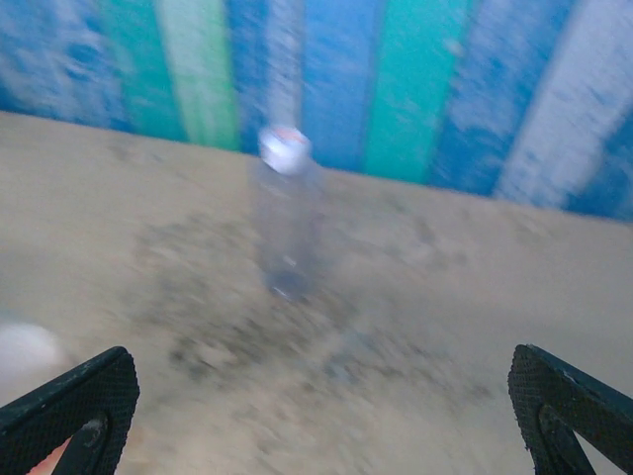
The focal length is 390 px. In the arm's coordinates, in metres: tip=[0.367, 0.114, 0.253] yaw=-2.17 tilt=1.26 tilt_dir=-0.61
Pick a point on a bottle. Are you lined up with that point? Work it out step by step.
Bottle: at (287, 185)
Where the gripper would land if lowered vertically: below the image
Gap right in the image ≈ -0.024 m
Gap up in the image ≈ 0.189 m
Image right, in the arm's axes = (cos(yaw), sin(yaw)) = (cos(-2.17), sin(-2.17)) = (-0.564, -0.826)
Image up, in the arm's axes = (-sin(yaw), cos(yaw)) = (0.826, -0.564)
Move = gap right * image right + gap up * image up = -0.024 * (-0.564, -0.826) + 0.189 * (0.826, -0.564) = (0.170, -0.087) m
Goal = tip + move = (0.367, 0.114) + (0.170, -0.087) = (0.537, 0.027) m
Distance to move = sqrt(0.170^2 + (-0.087)^2) = 0.191 m
Lined up (within 0.02 m)? 0.191 >= 0.02, so no
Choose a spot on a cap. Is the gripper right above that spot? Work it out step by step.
Cap: at (284, 147)
Where the gripper would land if lowered vertically: below the image
Gap right in the image ≈ -0.026 m
Gap up in the image ≈ 0.199 m
Image right, in the arm's axes = (cos(yaw), sin(yaw)) = (cos(-2.17), sin(-2.17)) = (-0.564, -0.826)
Image up, in the arm's axes = (-sin(yaw), cos(yaw)) = (0.826, -0.564)
Move = gap right * image right + gap up * image up = -0.026 * (-0.564, -0.826) + 0.199 * (0.826, -0.564) = (0.179, -0.091) m
Goal = tip + move = (0.367, 0.114) + (0.179, -0.091) = (0.546, 0.023) m
Distance to move = sqrt(0.179^2 + (-0.091)^2) = 0.201 m
Lined up (within 0.02 m)? 0.201 >= 0.02, so no
